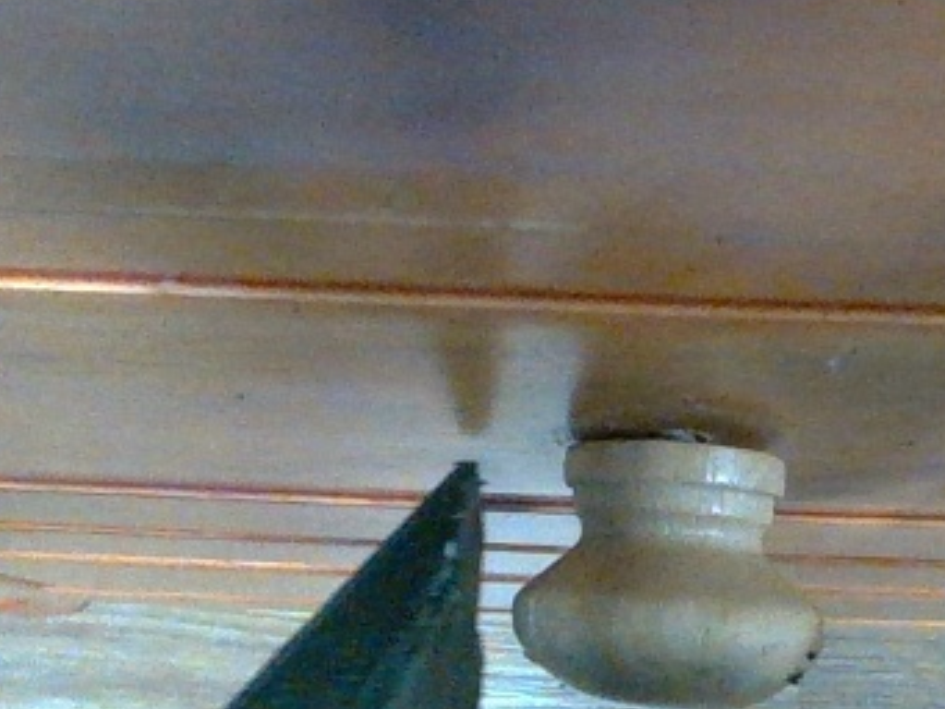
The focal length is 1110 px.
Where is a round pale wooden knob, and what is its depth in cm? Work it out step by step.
Location: (666, 574)
Edges: (667, 427), (667, 707)
Size in the image = 707 − 427 = 280 px
Actual size ≈ 2.2 cm
Depth = focal length × actual size / size in the image = 1110 × 2.2 / 280 = 8.7 cm
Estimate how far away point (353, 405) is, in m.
0.09
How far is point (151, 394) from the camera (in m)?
0.09
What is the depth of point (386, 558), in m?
0.08
